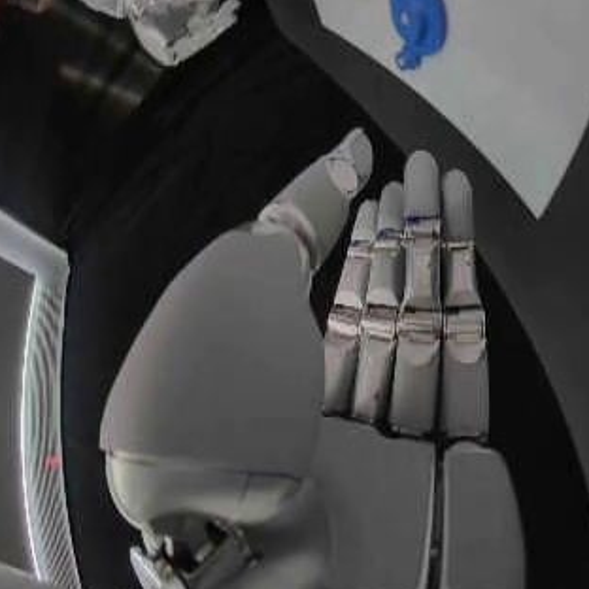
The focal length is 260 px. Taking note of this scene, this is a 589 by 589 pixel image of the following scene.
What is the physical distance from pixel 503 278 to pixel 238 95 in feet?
3.708

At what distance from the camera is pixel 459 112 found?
7.01 inches

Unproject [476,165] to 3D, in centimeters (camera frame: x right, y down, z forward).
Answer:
(18.1, -9.9, 20.3)

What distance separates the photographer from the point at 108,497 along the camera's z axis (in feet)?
2.600

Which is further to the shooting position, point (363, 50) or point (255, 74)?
point (255, 74)

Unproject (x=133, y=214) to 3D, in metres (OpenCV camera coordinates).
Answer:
(-0.814, -0.309, 1.120)

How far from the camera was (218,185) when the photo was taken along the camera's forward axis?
0.899 meters

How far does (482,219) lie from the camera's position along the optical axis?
0.242m

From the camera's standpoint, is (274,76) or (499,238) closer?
(499,238)

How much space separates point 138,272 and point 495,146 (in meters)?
1.181

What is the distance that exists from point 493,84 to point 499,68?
0.043 ft

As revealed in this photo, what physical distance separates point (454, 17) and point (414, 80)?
99 millimetres

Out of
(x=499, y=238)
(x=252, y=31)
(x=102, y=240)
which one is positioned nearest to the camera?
(x=499, y=238)

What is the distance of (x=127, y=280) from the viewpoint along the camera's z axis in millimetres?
1016

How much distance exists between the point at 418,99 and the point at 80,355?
159.5 cm

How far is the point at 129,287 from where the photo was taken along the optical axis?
3.279ft

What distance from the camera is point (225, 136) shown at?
3.122ft

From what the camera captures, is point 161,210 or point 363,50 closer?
point 363,50

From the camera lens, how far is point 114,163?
1.126 meters

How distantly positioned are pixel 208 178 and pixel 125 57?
2.060 ft

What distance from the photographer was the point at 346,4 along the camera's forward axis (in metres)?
0.233

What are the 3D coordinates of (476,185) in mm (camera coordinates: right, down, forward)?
(193, -88, 221)

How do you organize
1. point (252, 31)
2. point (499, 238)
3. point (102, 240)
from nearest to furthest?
point (499, 238), point (252, 31), point (102, 240)
